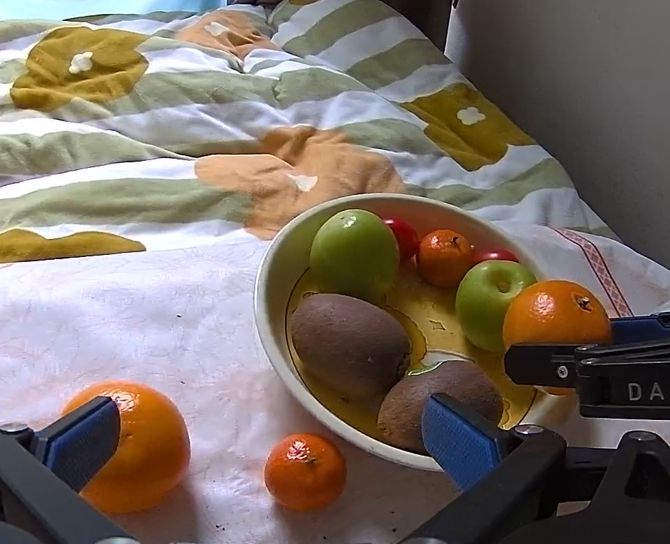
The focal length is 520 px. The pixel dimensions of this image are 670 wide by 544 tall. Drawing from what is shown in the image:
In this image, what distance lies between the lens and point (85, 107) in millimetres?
728

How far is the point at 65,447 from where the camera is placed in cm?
10.3

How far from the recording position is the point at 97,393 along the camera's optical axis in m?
0.204

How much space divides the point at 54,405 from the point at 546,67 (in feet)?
3.781

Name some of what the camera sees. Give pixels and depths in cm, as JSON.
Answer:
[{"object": "bowl", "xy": [272, 317], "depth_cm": 27.4}]

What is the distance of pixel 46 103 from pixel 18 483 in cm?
84.7

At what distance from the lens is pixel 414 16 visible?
4.354ft

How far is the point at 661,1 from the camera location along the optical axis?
715 mm

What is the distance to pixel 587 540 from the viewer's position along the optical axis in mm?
61

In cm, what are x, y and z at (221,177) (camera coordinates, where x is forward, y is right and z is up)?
(65.4, -14.5, 12.2)

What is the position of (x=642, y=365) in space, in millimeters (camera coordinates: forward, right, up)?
(147, 102, -29)

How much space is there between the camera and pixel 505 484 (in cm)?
8.1

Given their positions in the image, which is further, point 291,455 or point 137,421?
point 291,455

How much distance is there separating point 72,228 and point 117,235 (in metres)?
0.063

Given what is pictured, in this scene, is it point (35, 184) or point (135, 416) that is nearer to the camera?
point (135, 416)

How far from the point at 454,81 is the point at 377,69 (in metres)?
0.156

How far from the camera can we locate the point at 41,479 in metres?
0.073
